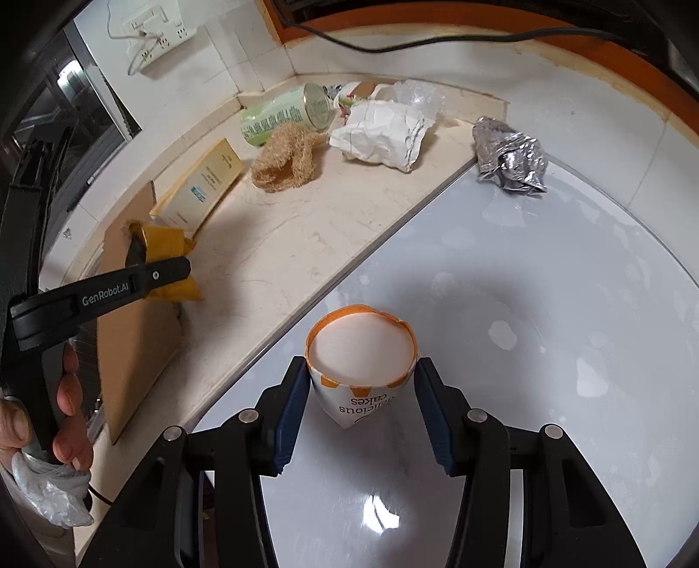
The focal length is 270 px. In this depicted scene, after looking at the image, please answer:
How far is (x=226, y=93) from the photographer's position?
0.419 m

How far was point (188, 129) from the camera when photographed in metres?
0.418

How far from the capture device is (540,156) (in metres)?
0.163

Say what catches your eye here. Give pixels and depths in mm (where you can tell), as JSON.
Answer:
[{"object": "foil ball", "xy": [509, 157], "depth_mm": 167}, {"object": "green can", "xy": [284, 116]}, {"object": "fibre scrubber", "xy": [284, 160]}, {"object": "paper cup", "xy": [361, 372], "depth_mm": 107}]

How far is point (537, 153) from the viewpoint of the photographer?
0.164 meters

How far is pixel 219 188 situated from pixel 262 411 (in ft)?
0.856

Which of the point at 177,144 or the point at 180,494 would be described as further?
the point at 177,144

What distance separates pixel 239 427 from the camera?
0.072 meters

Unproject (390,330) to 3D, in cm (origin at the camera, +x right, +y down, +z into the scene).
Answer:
(1.3, 1.4, 12.1)

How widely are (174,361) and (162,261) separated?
0.256ft

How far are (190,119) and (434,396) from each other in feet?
2.212

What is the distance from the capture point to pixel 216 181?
24.5 cm

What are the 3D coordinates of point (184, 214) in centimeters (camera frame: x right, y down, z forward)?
(-18.1, -8.7, 22.3)

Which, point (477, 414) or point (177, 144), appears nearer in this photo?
point (477, 414)

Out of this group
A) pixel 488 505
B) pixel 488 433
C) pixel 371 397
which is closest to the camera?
pixel 488 505

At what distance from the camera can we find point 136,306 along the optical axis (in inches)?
7.30

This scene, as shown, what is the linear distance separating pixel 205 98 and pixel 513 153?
2.031ft

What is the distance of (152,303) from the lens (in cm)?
18.6
